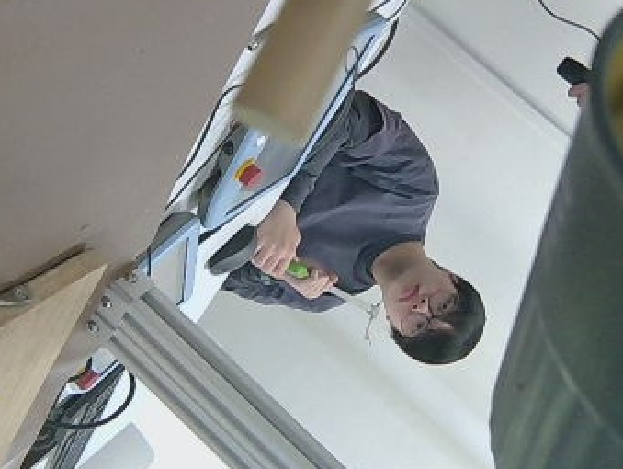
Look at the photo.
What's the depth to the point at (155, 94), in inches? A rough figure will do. 18
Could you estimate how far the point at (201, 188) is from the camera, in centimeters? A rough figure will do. 106
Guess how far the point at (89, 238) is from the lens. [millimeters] 552
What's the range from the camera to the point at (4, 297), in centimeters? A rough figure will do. 50
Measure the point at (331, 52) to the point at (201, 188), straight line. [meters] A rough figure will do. 0.97
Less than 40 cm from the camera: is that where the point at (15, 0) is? yes
